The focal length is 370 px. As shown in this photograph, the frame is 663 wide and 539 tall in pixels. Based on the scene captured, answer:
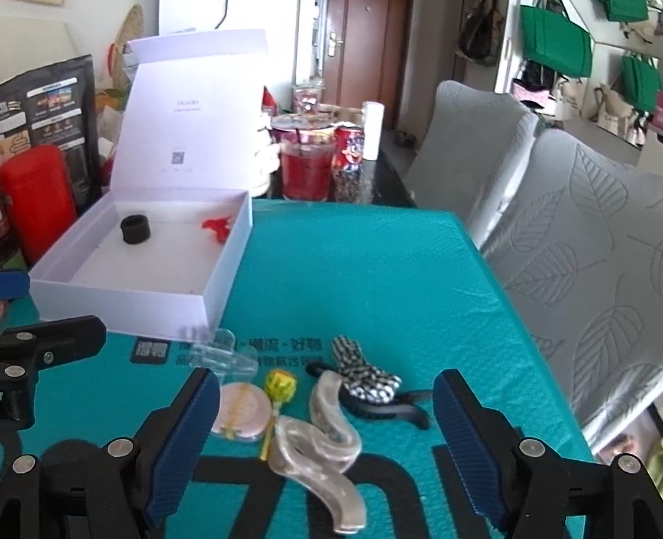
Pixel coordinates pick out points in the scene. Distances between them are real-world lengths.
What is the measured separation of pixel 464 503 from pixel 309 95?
927 mm

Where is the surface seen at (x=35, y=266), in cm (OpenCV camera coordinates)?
(-32.3, -0.5, 30.2)

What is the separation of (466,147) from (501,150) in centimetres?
14.4

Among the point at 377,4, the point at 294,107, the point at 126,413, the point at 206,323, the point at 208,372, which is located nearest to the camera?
the point at 208,372

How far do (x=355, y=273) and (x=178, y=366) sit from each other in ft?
0.74

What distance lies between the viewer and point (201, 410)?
0.314 feet

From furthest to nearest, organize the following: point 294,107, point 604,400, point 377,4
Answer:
point 377,4, point 294,107, point 604,400

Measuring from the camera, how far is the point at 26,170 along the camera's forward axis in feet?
1.05

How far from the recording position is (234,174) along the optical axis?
18.30 inches

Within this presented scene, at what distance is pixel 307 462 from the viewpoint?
20.6 cm

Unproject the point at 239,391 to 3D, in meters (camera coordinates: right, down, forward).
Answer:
(-0.073, 0.097, 0.271)

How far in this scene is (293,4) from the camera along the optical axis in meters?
0.91

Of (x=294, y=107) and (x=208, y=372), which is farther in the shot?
(x=294, y=107)

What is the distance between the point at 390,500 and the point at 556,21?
2.09m

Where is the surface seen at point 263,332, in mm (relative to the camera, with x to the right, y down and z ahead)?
(-65, 60, 343)

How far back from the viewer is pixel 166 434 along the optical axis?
0.253ft

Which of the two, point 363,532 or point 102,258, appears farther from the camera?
point 102,258

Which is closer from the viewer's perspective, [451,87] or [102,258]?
[102,258]

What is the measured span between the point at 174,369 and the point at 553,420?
34.4cm

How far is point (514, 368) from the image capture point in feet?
1.03

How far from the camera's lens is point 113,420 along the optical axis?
0.794ft

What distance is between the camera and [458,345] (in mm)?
343

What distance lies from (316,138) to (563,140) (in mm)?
408
